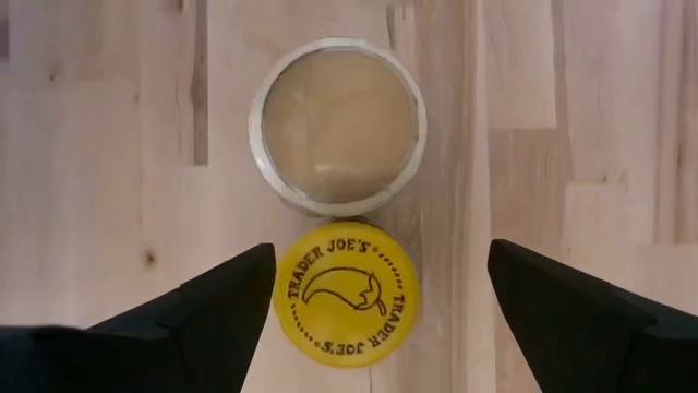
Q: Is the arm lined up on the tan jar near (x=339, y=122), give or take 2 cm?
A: No.
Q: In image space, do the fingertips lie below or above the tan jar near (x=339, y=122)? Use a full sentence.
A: The fingertips appear below the tan jar near (x=339, y=122) in the picture.
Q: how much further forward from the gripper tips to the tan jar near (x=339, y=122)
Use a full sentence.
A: The forward offset of the tan jar near (x=339, y=122) from the gripper's fingertips along the tool axis is 2.0 cm.
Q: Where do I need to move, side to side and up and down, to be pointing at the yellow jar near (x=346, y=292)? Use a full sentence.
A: You point straight at the yellow jar near (x=346, y=292) after moving 1.2 cm left and 1.0 cm down.
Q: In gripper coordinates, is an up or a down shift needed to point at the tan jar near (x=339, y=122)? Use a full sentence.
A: In the gripper's frame, the vertical direction toward the tan jar near (x=339, y=122) is up.
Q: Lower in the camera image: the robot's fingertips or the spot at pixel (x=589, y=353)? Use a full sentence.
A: The spot at pixel (x=589, y=353) is lower in the camera image.
